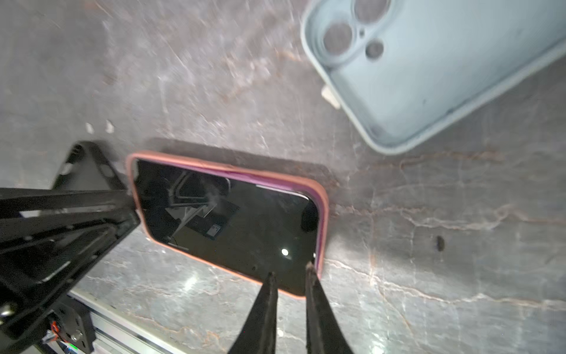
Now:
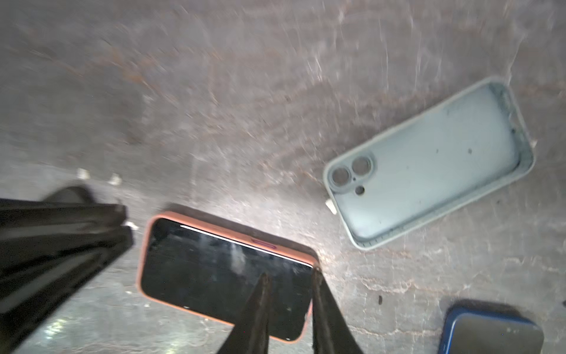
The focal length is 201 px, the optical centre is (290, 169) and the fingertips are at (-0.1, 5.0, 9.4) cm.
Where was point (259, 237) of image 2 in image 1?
[243, 165]
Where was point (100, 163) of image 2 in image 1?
[96, 113]
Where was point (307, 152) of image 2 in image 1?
[279, 18]
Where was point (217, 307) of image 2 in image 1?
[216, 251]
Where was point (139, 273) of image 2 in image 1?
[143, 220]
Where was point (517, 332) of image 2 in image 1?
out of view
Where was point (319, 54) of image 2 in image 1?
out of view
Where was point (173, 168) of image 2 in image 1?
[146, 99]
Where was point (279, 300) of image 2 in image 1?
[274, 245]
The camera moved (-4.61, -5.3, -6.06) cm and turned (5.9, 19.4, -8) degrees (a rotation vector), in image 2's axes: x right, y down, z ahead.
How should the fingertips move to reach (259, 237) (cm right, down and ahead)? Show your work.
Same point in image 1: (243, 165)
Lens distortion: small
Without the rotation = (243, 165) rotated by (-5.9, -19.4, 8) degrees = (161, 174)
Disparity in x = 161 - 259 = -98 px
Pixels from centre = 161 - 290 = -129 px
Depth = (focal length * move right - pixels from centre * move ahead) / disparity = (201 * (-4.61) - (-129) * (-6.06)) / (-98) = (-926.61 - 781.74) / (-98) = -1708.35 / (-98) = 17.4 cm
Right of the camera ~ -2.6 cm
Down from the camera ~ 5.5 cm
Offset = (right, down, depth) - fingertips = (-2.6, 5.5, 17.4) - (-0.1, 5.0, 9.4) = (-2.5, 0.5, 8.0) cm
If I closed now, would that point be between the fingertips? no
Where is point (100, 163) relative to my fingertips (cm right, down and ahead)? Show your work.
Same point in image 1: (96, 113)
Lens distortion: small
Without the rotation = (96, 113) rotated by (-5.9, -19.4, 8) degrees = (-77, 64)
Disparity in x = -77 - 100 = -177 px
Pixels from centre = -77 - 290 = -367 px
Depth = (focal length * move right - pixels from centre * move ahead) / disparity = (201 * (-4.61) - (-367) * (-6.06)) / (-177) = (-926.61 - 2224.02) / (-177) = -3150.63 / (-177) = 17.8 cm
Right of the camera = (x - centre x) * depth / focal length = (100 - 290) * 17.8 / 201 = -16.8 cm
Down from the camera = (y - centre y) * depth / focal length = (163 - 169) * 17.8 / 201 = -0.5 cm
Offset = (right, down, depth) - fingertips = (-16.8, -0.5, 17.8) - (-0.1, 5.0, 9.4) = (-16.7, -5.5, 8.4) cm
If I closed now, would that point be between the fingertips? no
